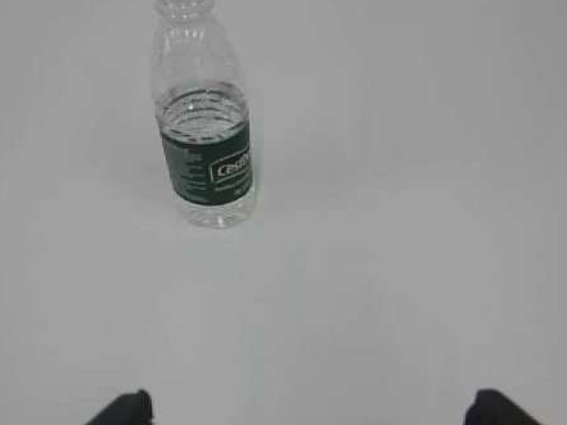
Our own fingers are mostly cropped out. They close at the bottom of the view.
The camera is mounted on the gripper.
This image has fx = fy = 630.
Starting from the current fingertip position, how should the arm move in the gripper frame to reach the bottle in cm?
To get to the bottle: 5.3cm to the left, 0.5cm up and 29.5cm forward.
